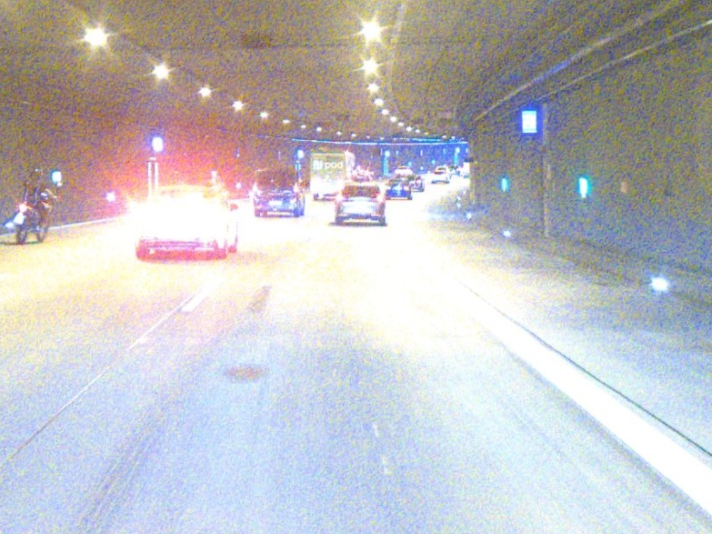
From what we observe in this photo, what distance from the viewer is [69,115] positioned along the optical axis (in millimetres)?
54754

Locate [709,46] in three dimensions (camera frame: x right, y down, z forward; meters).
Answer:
(5.21, -3.10, 21.56)

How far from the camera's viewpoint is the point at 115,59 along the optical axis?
141ft

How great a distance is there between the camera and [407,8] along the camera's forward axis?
30904 millimetres

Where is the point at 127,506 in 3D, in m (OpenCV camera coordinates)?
(-1.07, 1.07, 6.96)

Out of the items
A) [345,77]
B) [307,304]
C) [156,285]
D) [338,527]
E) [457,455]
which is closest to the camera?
[338,527]

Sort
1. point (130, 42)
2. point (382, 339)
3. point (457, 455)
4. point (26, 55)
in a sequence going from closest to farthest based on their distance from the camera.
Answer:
point (457, 455) → point (382, 339) → point (130, 42) → point (26, 55)

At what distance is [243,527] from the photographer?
6.57 m

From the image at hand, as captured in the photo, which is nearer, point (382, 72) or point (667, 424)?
point (667, 424)

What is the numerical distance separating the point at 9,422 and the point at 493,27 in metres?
28.7

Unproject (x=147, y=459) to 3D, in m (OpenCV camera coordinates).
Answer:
(-1.15, 1.01, 8.15)

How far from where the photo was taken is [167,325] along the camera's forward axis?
51.5 feet

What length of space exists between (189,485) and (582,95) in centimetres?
2649

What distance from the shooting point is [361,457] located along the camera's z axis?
834 cm

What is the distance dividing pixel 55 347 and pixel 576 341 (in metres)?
5.08

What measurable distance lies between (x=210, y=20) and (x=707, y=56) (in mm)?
14808

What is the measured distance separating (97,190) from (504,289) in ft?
133

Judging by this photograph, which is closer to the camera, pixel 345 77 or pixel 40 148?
pixel 40 148

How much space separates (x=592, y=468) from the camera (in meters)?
8.09

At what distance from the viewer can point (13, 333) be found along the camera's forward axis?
14.5 meters

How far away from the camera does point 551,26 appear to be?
35361 mm

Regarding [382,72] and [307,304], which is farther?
[382,72]

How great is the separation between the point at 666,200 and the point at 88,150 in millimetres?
37169
